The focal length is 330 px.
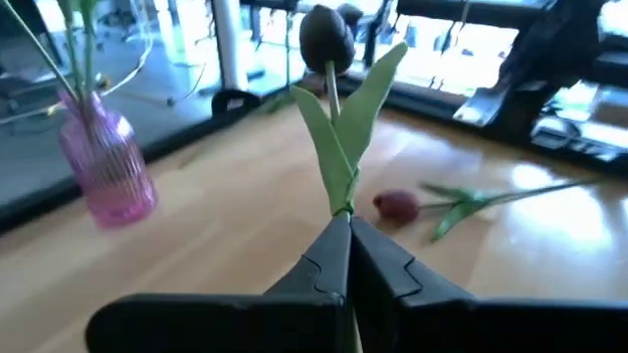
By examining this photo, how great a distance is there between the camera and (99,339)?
0.115 feet

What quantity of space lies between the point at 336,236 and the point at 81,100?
0.923 feet

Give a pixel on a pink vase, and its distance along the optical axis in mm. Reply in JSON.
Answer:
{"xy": [108, 168], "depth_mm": 289}

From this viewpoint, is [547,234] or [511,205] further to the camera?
[511,205]

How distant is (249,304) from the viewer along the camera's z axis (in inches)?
1.35

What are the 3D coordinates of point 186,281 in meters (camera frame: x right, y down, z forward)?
(-0.108, 0.089, 0.274)

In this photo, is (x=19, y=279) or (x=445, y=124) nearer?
(x=19, y=279)

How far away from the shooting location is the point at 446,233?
0.33 m

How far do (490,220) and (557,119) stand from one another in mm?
278

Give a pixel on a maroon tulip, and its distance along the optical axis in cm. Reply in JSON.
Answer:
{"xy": [396, 204], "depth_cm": 33.2}

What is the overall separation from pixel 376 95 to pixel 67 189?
0.36 metres

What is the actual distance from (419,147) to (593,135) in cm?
25.2

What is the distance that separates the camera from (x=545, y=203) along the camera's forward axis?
0.37m

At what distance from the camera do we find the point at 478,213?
35.8cm

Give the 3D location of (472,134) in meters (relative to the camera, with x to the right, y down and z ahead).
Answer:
(0.252, -0.067, 0.512)

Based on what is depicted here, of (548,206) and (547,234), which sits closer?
(547,234)

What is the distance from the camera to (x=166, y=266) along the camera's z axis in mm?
287

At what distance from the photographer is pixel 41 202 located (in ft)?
1.09

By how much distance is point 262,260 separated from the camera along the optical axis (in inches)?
11.64

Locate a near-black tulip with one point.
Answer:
(327,37)
